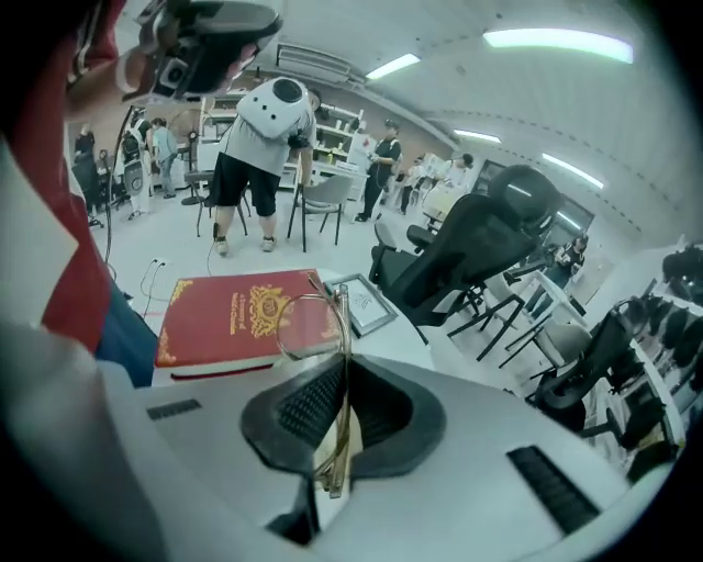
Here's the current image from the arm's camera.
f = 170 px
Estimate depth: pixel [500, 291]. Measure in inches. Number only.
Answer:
35.0
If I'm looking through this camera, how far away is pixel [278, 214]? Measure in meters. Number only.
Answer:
2.273
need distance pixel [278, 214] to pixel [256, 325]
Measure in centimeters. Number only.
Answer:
246.0
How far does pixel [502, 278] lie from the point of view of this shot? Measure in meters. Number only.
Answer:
0.886
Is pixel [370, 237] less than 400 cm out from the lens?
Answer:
yep
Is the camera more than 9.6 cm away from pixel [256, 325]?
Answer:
yep
